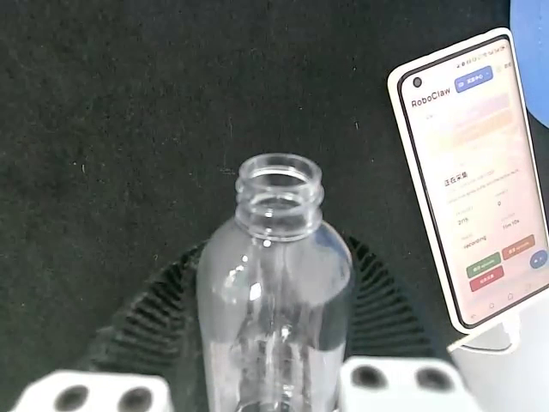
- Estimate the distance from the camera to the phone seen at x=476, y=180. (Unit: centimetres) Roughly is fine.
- Maybe 21 centimetres.
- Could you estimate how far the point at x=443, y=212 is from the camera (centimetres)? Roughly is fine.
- Around 21 centimetres.
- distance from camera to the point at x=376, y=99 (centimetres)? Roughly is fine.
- Close to 19 centimetres.
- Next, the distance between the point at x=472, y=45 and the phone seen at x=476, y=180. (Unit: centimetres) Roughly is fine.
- ~7 centimetres
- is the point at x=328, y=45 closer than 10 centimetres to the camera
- no
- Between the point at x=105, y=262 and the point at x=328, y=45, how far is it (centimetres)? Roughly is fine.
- I'd say 15 centimetres.
